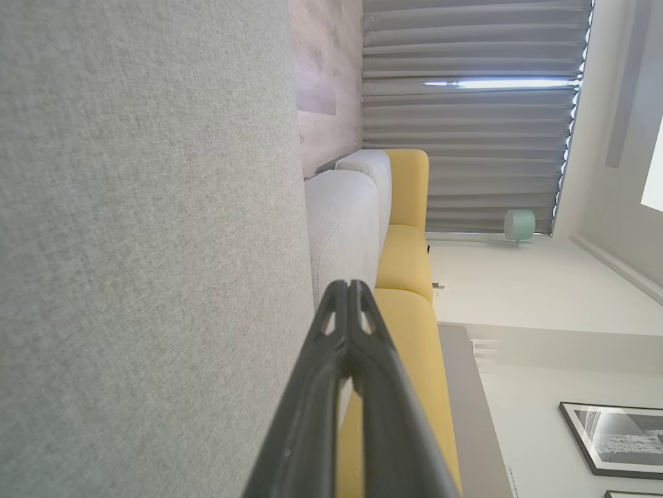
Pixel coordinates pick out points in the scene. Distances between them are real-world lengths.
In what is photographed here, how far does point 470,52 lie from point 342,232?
313.7 cm

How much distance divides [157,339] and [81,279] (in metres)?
0.045

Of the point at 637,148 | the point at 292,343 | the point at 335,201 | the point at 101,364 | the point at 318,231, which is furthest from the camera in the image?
the point at 637,148

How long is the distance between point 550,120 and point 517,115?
0.311 metres

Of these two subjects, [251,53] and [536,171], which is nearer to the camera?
[251,53]

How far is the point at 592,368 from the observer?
6.121 feet

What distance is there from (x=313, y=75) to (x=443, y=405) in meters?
1.576

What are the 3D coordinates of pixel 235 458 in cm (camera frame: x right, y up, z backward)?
(-6.3, -13.7, -21.5)

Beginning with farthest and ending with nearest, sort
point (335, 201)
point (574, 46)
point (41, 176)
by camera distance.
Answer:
point (574, 46), point (335, 201), point (41, 176)

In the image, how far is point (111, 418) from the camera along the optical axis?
0.128 meters

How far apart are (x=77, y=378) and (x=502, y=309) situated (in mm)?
2314

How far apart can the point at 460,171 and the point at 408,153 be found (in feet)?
3.234

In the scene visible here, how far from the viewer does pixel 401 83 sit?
10.737 ft

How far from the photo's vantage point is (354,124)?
294.3 centimetres

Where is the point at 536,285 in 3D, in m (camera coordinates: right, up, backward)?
(1.493, -0.262, -2.366)

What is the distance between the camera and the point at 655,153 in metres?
2.329

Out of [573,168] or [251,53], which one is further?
[573,168]

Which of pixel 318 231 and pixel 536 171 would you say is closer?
pixel 318 231

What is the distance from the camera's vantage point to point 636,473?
1.255m

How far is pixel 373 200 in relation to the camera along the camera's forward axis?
4.475ft

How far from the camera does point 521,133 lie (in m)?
3.195

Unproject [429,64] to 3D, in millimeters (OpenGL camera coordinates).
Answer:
(918, 1728, -3173)

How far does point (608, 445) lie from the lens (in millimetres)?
1384
